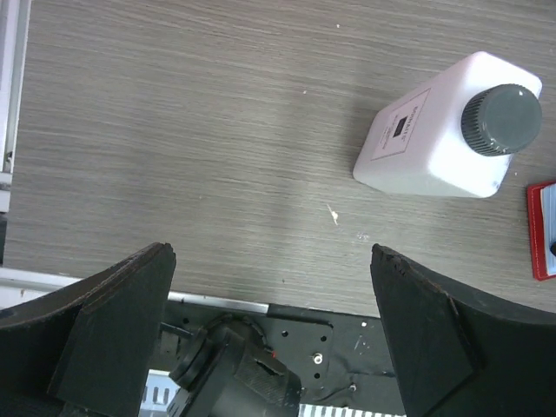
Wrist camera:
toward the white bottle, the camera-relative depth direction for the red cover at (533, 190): closer
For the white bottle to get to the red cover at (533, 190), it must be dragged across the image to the right.
